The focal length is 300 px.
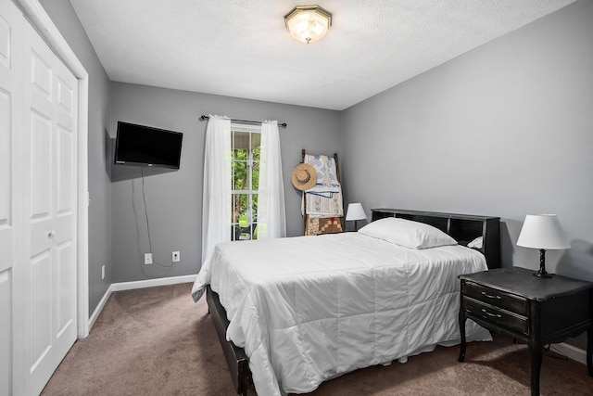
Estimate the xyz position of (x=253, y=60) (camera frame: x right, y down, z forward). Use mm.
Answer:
(-441, -1403, 3045)

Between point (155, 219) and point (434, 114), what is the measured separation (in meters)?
3.54

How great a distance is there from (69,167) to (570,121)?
3680mm

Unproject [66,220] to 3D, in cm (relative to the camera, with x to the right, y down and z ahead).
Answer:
(-168, 16, 217)

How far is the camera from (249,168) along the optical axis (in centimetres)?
434

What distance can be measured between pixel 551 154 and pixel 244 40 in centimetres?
264

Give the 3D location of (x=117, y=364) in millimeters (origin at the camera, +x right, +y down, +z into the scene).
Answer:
(-1256, 1162, 2086)

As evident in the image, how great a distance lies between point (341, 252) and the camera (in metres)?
2.43

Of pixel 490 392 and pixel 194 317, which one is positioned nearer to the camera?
pixel 490 392

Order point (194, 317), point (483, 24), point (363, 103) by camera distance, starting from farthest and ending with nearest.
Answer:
point (363, 103)
point (194, 317)
point (483, 24)

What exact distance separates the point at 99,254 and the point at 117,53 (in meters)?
1.98

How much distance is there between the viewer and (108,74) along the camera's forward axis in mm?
3400

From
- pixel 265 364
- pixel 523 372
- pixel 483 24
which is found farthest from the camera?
pixel 483 24

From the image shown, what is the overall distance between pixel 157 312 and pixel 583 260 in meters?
3.56

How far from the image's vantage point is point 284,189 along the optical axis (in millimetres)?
4480

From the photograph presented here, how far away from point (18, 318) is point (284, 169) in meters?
3.41

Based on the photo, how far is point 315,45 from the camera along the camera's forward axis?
2754mm

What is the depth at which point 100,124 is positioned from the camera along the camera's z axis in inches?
120

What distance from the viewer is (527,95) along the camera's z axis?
7.85 feet

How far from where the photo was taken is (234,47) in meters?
2.77

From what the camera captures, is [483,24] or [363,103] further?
[363,103]

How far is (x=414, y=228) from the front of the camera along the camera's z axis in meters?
2.71

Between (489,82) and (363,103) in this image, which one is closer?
(489,82)
